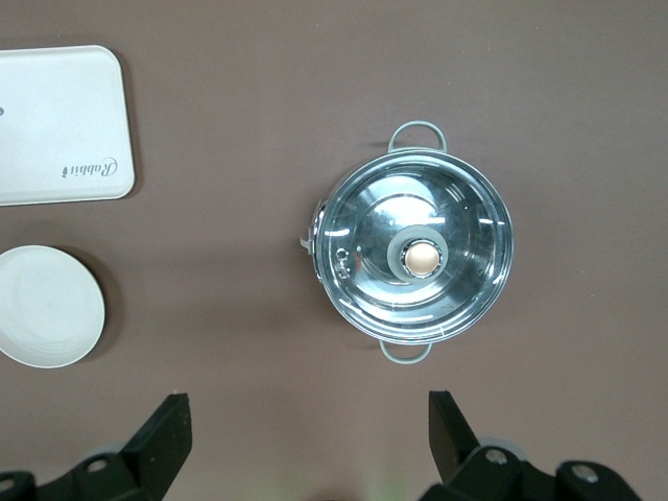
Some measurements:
Between the surface at (370, 409) and the surface at (494, 247), the one that comes first in depth is the surface at (494, 247).
Along the camera's viewing axis, the surface at (575, 167) is 23.6 inches out.
In the real scene, the surface at (142, 20) and the surface at (67, 211) are separated by 12.1 inches, point to point.
The depth of the surface at (597, 29) is 22.4 inches.
From the look of it, the surface at (67, 211) is 24.5 inches from the camera.
The distance from the surface at (597, 29) to the surface at (370, 409) is 26.1 inches.
From the look of it, the surface at (613, 301) is 24.7 inches from the camera.
The surface at (142, 20) is at a depth of 22.7 inches.
